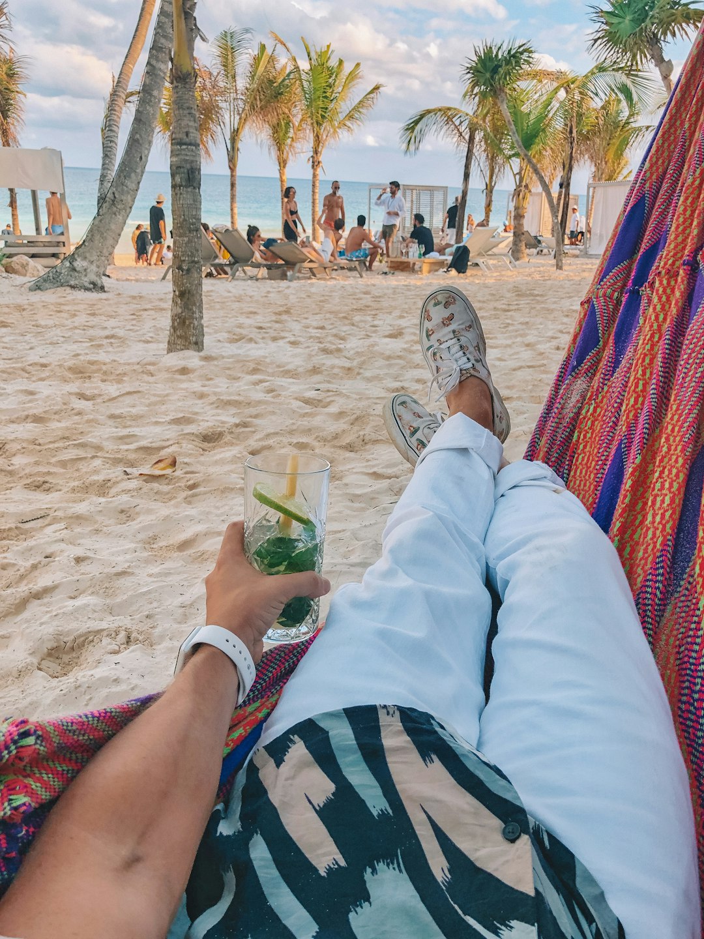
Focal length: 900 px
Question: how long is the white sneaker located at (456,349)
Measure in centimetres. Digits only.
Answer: 26.3

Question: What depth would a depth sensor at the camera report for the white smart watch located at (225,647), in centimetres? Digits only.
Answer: 62.6

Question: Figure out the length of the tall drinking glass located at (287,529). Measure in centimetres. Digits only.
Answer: 15.3

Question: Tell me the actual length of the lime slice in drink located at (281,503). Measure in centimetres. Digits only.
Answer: 5.5

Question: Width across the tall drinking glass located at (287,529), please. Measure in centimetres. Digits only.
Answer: 6.4

